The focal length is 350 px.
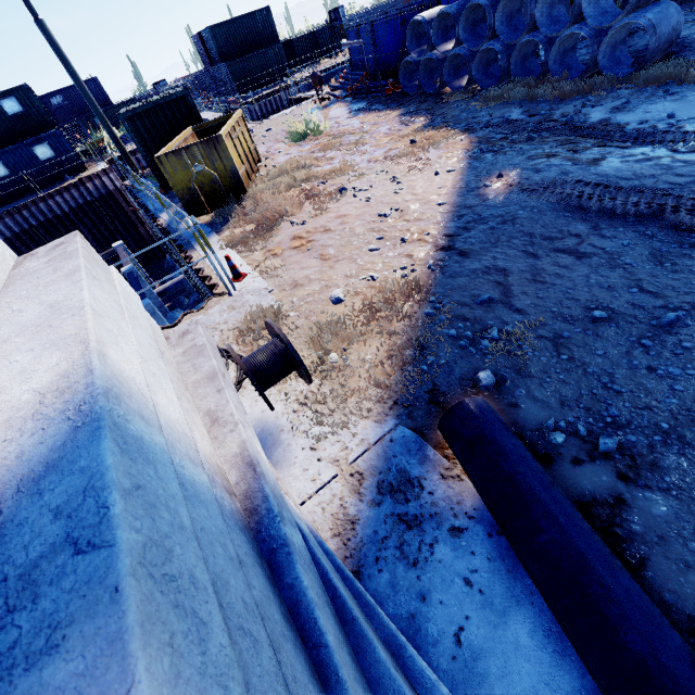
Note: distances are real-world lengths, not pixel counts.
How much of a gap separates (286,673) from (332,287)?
15.6ft

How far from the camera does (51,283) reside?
1.67 meters

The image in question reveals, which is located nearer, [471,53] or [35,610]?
[35,610]

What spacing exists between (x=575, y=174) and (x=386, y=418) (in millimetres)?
5453

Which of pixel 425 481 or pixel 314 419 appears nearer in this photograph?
pixel 425 481

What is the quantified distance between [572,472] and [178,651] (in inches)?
116

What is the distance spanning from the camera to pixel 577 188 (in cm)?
536

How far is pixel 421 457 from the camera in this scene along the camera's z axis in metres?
3.10

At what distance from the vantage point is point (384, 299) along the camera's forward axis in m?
4.63

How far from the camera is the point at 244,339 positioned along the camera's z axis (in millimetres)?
4992

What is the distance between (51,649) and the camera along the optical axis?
1.67ft

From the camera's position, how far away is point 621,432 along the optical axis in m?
2.79

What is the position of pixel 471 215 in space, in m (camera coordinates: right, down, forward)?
(2.10, -2.23, 5.86)

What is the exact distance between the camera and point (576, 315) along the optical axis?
12.4ft

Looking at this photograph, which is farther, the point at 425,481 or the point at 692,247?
the point at 692,247

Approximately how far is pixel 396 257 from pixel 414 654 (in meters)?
4.94

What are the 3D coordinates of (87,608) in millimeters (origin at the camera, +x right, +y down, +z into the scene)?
(-402, 404, 538)

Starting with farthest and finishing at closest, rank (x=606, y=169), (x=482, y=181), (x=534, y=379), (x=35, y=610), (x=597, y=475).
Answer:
(x=482, y=181)
(x=606, y=169)
(x=534, y=379)
(x=597, y=475)
(x=35, y=610)

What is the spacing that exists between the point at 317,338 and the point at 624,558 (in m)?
3.40

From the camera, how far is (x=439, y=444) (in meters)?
3.14

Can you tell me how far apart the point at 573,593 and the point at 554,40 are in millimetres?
13257

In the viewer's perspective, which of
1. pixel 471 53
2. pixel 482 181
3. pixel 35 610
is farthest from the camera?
pixel 471 53

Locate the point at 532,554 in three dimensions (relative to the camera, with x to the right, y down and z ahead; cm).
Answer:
(111, 124, 208)
